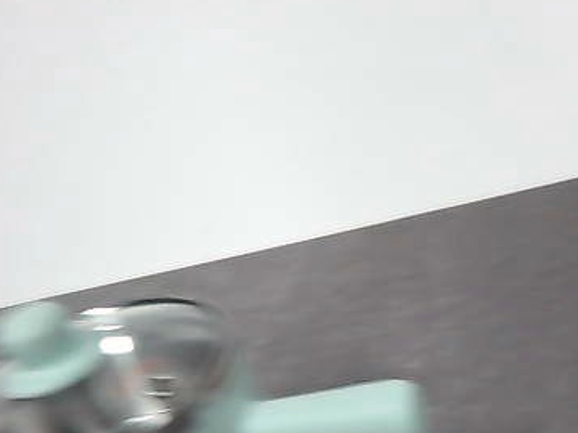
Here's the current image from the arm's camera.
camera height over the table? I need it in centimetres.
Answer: 30.2 cm
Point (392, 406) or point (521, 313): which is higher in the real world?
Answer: point (392, 406)
